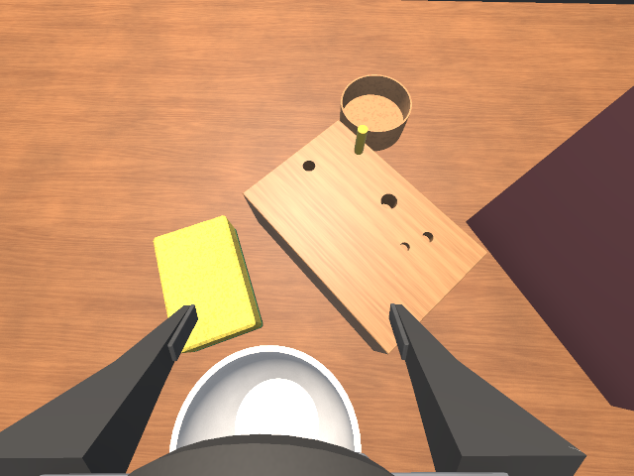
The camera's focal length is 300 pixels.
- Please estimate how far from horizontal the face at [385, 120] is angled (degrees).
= 0
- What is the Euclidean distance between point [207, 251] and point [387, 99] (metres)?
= 0.230
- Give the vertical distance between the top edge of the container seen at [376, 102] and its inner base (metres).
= 0.023
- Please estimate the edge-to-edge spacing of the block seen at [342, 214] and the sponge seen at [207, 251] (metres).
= 0.021
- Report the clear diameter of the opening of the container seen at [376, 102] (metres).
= 0.062
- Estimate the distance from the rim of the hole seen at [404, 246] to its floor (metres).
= 0.005
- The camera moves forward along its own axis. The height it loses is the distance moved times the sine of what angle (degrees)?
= 72
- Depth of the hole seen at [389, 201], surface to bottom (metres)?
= 0.017
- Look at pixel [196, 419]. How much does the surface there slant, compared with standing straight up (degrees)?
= 17
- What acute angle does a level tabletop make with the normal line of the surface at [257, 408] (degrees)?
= 90
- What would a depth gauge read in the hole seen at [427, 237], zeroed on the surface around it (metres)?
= 0.008
